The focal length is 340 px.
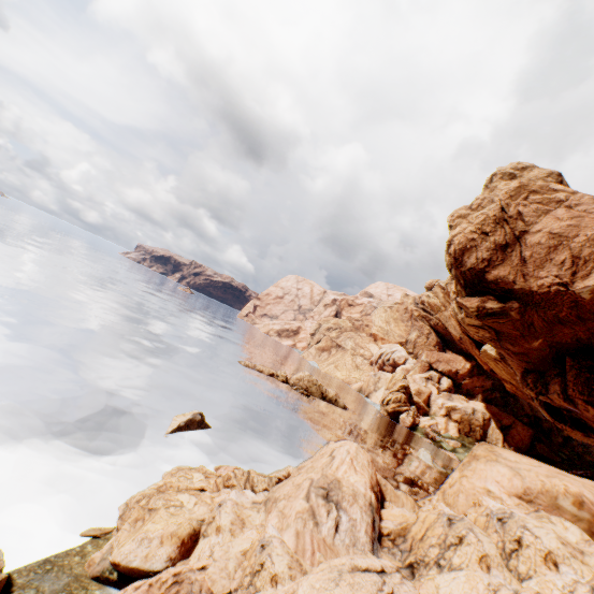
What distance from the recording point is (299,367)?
7282 centimetres

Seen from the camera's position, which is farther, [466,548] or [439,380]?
[439,380]

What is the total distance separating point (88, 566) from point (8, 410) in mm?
9175

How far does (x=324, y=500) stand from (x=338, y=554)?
1181 mm

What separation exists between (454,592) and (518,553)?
5.57 feet

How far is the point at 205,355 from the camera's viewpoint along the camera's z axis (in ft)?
144

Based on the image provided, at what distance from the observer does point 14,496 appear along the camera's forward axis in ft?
36.1

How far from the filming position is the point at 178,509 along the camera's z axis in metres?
10.1

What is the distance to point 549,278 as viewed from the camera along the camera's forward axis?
31.3 meters

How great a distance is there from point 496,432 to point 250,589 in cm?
6725

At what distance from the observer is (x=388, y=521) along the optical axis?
942cm

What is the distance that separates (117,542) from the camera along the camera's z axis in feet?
31.0

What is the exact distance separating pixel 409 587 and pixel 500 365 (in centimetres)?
5736

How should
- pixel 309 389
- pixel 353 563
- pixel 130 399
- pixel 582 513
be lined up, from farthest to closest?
pixel 309 389 → pixel 130 399 → pixel 582 513 → pixel 353 563

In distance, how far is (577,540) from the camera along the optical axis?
8.33 meters

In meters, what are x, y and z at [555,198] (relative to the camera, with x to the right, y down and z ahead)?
(25.48, -9.74, 34.17)

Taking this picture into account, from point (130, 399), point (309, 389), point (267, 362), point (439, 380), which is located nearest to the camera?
point (130, 399)

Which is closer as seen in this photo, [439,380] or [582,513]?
[582,513]

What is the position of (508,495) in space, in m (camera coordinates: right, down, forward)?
(5.79, 5.45, 9.67)

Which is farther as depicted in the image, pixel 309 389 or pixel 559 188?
pixel 309 389

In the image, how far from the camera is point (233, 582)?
7.75m

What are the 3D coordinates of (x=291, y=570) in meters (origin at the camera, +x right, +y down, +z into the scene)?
(-0.13, 5.82, 7.44)

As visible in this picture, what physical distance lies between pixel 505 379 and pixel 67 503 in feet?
203
